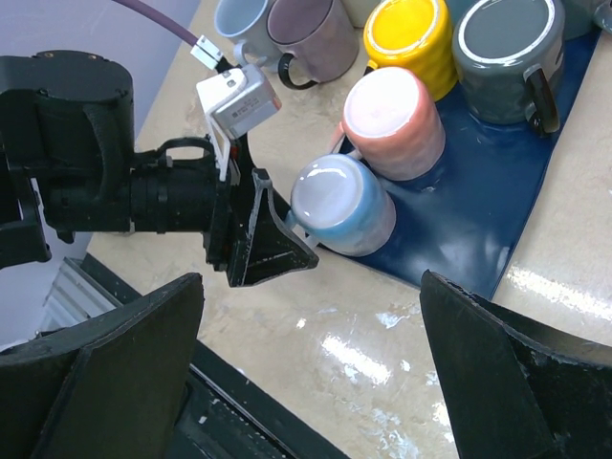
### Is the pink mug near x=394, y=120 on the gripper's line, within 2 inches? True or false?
false

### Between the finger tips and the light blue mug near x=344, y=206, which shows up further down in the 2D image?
The finger tips are further down in the 2D image.

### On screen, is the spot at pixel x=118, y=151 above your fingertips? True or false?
True.

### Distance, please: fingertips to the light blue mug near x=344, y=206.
Roughly 7.6 inches.

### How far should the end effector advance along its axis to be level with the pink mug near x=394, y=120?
Approximately 8.2 inches.

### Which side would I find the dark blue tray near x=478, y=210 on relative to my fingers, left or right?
The answer is right.

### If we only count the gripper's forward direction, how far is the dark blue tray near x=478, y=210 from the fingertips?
Still 6.7 inches.

